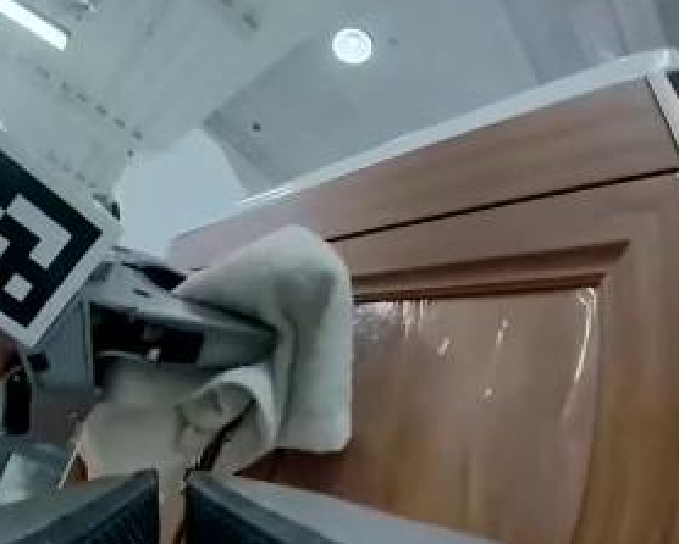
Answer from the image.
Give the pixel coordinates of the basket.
I can't see the basket here.
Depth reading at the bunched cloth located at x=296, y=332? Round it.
I'd estimate 0.2 m.
